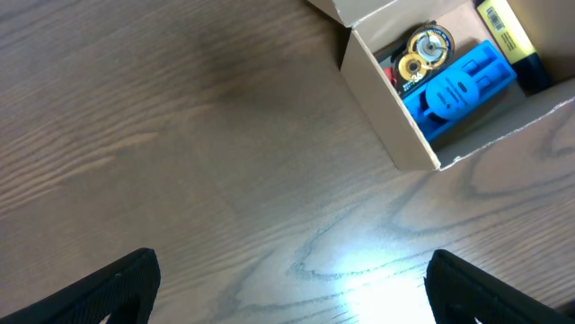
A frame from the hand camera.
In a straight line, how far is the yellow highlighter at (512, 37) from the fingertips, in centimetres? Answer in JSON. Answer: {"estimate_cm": 35.8}
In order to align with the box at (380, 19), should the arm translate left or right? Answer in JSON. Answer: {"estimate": "right"}
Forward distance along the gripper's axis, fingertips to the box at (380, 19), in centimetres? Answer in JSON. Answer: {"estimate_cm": 20.9}
